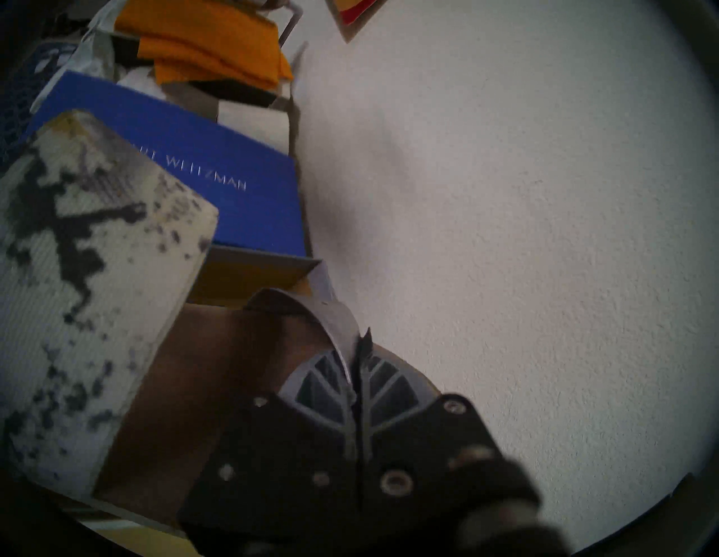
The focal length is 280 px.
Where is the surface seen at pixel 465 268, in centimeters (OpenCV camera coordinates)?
(10.0, -0.4, 24.4)

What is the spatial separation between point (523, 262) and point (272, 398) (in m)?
0.212

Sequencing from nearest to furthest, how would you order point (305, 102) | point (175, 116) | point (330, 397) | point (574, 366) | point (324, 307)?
1. point (330, 397)
2. point (324, 307)
3. point (574, 366)
4. point (175, 116)
5. point (305, 102)

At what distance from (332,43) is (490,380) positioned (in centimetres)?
55.7

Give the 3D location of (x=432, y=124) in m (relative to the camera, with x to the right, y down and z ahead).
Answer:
(0.081, -0.159, 0.279)

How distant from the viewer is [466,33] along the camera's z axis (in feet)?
0.815

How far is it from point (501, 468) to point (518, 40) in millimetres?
329

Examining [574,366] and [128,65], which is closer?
[574,366]

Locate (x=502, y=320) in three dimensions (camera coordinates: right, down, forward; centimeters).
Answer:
(12.2, 3.9, 21.8)

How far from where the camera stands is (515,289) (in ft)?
0.696

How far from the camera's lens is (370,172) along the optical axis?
1.119 feet

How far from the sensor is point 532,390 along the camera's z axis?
7.69 inches

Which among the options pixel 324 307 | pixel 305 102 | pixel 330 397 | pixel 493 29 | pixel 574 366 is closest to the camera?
pixel 330 397

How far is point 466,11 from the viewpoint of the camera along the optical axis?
0.246 meters

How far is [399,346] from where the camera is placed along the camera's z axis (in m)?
0.293

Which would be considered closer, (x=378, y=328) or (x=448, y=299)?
(x=448, y=299)

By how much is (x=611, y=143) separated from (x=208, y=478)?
0.281 metres

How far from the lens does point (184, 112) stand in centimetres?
27.7

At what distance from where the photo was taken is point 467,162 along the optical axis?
249 mm

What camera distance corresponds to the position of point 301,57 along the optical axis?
0.508 m

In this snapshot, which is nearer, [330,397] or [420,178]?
[330,397]

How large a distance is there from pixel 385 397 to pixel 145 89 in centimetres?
43.3
